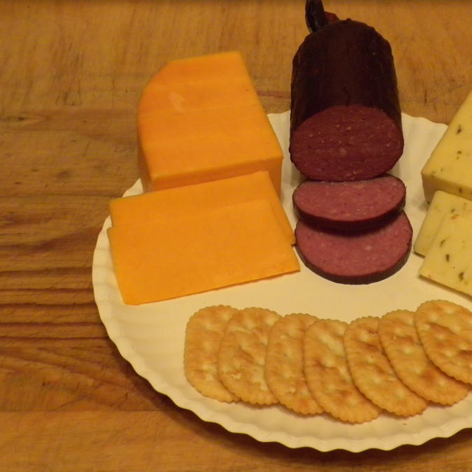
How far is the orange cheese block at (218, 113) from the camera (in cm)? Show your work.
Opposite edges: (139, 150), (281, 150)
Real span ≈ 7.5 cm
Span in the image = 281 − 139 = 142 px
Focal length ≈ 950 px
Depth = focal length × real span / span in the image = 950 × 7.5 / 142 = 50.2 cm
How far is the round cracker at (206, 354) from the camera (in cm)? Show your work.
Opposite edges: (211, 306), (212, 399)
Real span ≈ 4.2 cm
Span in the image = √((212 − 211)² + (399 − 306)²) = 93 px
Depth = focal length × real span / span in the image = 950 × 4.2 / 93 = 42.9 cm
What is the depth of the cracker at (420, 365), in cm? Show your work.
Opposite edges: (384, 315), (450, 406)
Real span ≈ 4.9 cm
Span in the image = √((450 − 384)² + (406 − 315)²) = 112 px
Depth = focal length × real span / span in the image = 950 × 4.9 / 112 = 41.6 cm
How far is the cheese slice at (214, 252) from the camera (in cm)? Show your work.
Opposite edges: (112, 266), (288, 237)
Real span ≈ 8.7 cm
Span in the image = √((288 − 112)² + (266 − 237)²) = 178 px
Depth = focal length × real span / span in the image = 950 × 8.7 / 178 = 46.4 cm
